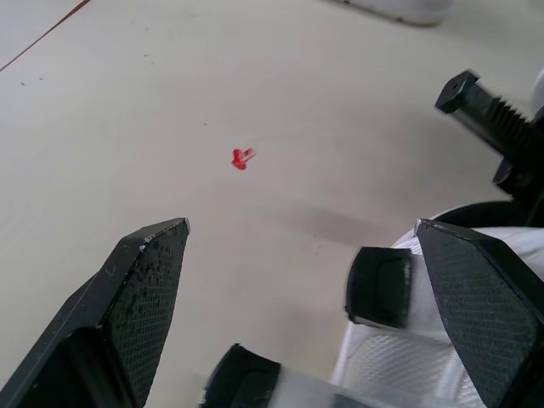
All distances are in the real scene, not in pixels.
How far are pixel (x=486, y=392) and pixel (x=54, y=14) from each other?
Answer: Approximately 0.277 metres.
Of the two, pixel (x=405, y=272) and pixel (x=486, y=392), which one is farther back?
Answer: Pixel (x=405, y=272).
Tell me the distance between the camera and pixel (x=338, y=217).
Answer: Approximately 0.153 metres.
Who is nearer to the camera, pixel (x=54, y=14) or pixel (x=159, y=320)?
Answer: Pixel (x=159, y=320).
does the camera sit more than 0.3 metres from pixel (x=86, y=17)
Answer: No.
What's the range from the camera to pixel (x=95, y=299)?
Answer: Approximately 0.060 metres.
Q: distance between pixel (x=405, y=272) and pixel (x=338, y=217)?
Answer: Approximately 0.047 metres.
